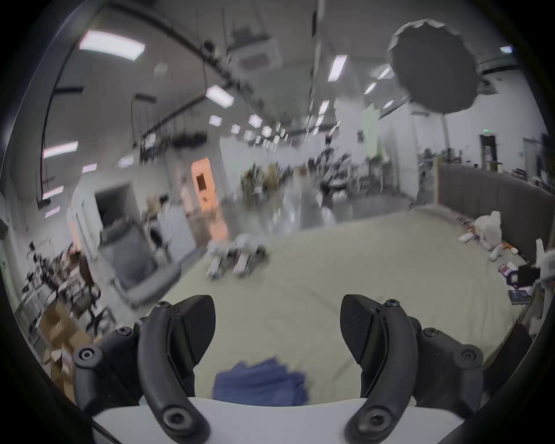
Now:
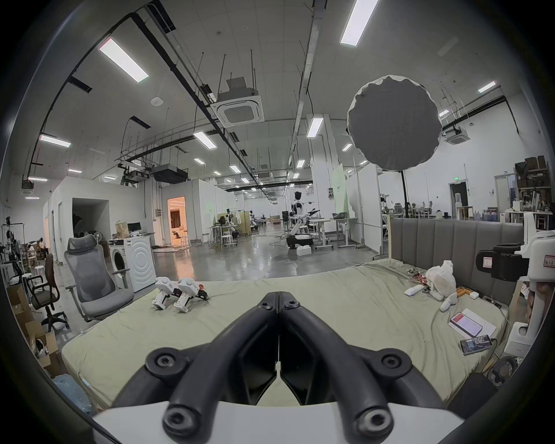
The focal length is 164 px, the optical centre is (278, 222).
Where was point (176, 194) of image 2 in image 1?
[198, 158]
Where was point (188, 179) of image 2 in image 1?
[208, 140]
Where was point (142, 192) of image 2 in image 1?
[163, 163]
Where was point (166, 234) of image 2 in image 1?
[195, 200]
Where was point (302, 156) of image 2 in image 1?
[324, 100]
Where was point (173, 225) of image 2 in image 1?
[200, 190]
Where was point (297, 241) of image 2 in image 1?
[331, 188]
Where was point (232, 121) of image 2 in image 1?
[247, 70]
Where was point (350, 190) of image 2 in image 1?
[382, 133]
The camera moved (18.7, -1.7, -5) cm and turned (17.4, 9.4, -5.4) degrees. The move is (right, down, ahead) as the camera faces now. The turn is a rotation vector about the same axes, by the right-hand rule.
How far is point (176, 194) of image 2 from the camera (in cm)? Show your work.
Same point in image 1: (198, 158)
Lens distortion: too large to triangulate
Depth by eye: about 699.5 cm
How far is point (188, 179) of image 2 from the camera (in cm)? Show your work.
Same point in image 1: (208, 140)
Lens distortion: too large to triangulate
Depth by eye: about 719.5 cm
